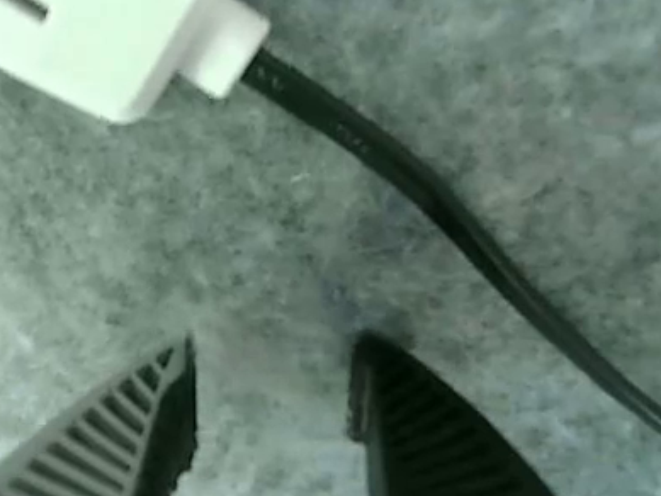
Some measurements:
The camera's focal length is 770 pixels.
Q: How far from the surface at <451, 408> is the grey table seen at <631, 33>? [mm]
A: 54 millimeters
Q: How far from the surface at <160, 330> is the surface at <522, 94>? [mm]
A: 63 millimeters
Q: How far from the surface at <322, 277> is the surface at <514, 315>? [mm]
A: 30 millimeters
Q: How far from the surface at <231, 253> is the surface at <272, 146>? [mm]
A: 18 millimeters
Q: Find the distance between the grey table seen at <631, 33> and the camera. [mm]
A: 103 millimeters
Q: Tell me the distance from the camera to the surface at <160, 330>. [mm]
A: 117 millimeters
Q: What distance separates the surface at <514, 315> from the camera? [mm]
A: 121 millimeters
